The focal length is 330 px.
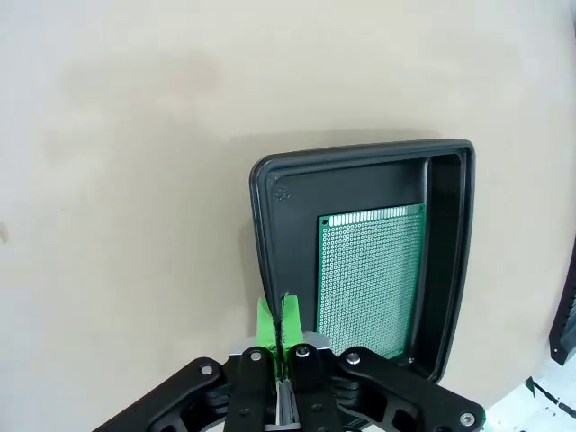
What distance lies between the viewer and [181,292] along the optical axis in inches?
6.60

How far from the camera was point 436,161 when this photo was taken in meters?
0.17

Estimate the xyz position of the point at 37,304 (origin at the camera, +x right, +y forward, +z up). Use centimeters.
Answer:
(-14.4, 14.4, -4.9)

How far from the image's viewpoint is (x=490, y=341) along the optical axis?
10.88 inches

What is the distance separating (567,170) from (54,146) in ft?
1.38

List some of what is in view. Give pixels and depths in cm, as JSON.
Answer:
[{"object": "ESD tray", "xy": [263, 203], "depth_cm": 12.5}, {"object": "BCB", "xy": [370, 280], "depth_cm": 17.7}]

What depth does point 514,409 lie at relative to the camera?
0.50 m

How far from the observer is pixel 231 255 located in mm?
170

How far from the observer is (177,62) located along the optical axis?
135 millimetres

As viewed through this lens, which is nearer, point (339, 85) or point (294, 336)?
point (294, 336)

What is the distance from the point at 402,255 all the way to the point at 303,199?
7.2 cm

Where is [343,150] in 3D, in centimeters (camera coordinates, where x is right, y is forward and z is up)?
(2.3, 13.1, 2.9)

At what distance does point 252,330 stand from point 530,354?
1.320 ft

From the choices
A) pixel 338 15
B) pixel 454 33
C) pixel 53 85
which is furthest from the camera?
pixel 454 33

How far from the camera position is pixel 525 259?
0.834 ft

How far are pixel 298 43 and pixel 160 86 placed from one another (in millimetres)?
71

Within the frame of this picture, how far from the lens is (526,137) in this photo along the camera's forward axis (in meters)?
0.21
